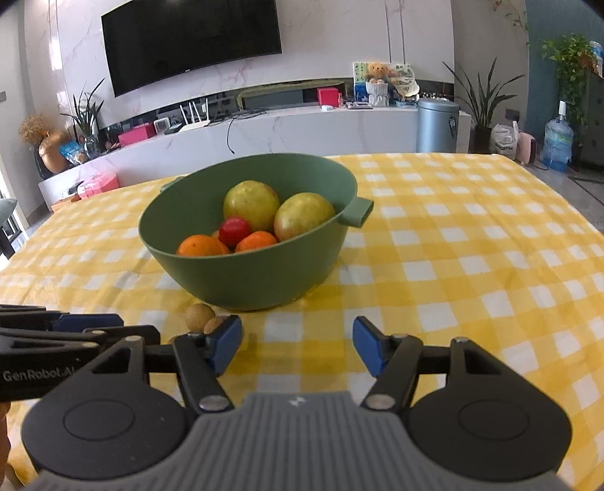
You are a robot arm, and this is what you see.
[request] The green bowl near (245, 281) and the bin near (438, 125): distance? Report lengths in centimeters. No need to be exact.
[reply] It comes to 152 centimeters.
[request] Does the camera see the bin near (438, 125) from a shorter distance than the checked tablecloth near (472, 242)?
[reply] no
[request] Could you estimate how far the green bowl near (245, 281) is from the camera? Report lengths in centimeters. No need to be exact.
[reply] The green bowl near (245, 281) sits about 19 centimeters away.
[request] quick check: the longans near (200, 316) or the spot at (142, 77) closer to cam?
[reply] It looks like the longans near (200, 316) is nearer.
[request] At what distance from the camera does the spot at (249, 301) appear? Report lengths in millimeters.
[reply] Approximately 207 millimeters.
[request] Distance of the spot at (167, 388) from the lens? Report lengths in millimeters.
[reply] Close to 172 millimeters.
